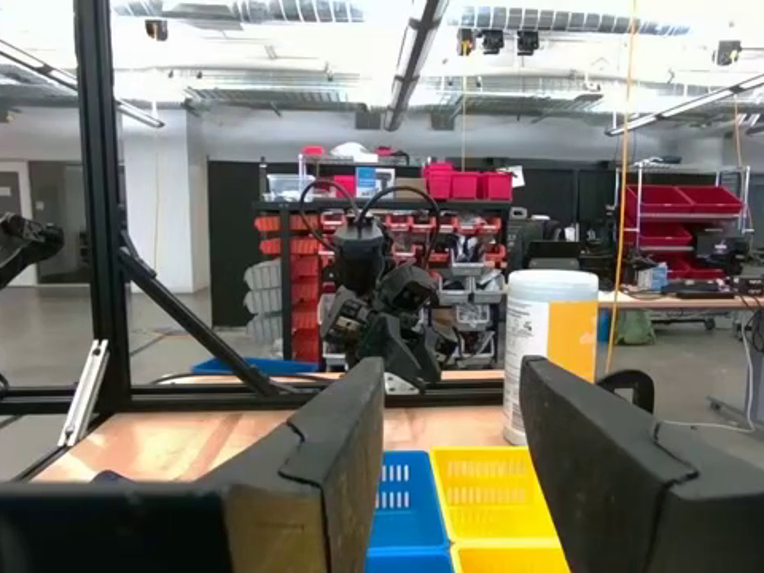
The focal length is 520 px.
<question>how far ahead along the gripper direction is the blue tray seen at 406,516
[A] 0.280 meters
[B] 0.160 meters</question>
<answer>A</answer>
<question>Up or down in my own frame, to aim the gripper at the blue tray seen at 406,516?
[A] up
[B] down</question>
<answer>B</answer>
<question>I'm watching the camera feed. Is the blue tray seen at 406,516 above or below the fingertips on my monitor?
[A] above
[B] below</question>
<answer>B</answer>
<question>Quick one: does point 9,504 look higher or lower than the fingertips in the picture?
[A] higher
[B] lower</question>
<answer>B</answer>
